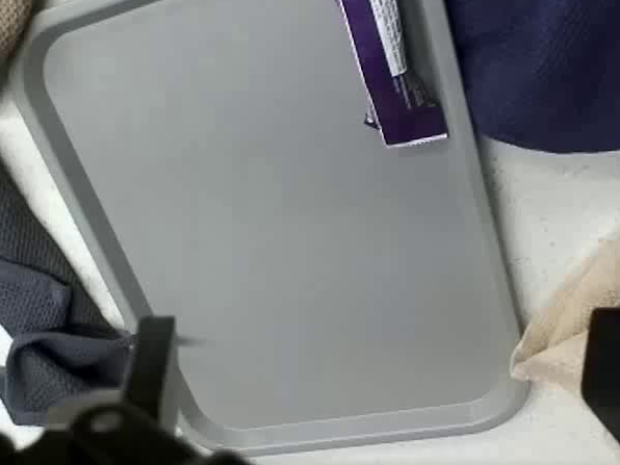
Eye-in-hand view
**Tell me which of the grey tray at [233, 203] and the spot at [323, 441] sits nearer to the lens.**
grey tray at [233, 203]

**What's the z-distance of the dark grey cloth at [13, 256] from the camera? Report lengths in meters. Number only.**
0.596

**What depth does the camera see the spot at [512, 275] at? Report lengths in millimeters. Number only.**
572

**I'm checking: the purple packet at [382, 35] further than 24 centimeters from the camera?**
yes

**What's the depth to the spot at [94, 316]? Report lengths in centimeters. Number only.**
63.7

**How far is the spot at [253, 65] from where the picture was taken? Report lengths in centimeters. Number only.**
51.8

